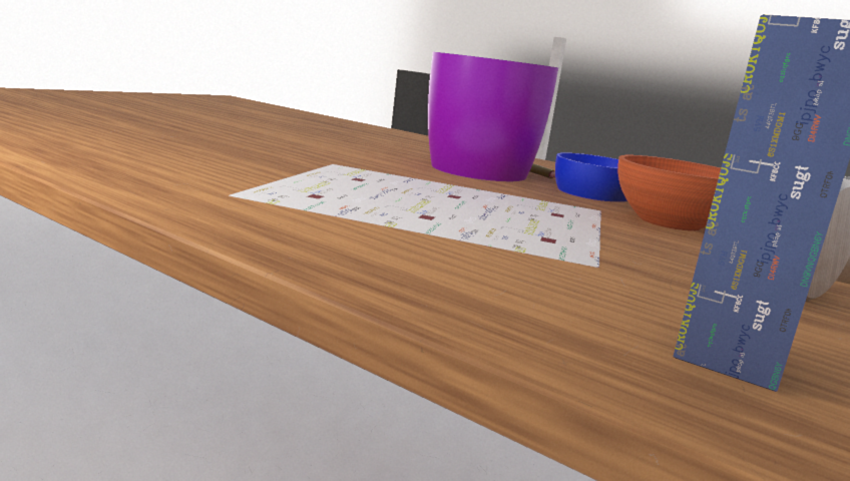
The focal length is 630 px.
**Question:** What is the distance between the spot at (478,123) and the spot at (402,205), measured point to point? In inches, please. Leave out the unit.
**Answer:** 8

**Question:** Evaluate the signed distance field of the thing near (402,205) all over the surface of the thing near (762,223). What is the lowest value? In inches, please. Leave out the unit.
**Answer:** 4

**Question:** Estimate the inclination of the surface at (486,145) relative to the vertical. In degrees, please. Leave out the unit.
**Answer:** 10

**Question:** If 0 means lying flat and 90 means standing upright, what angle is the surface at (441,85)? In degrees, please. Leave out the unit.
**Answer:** 88

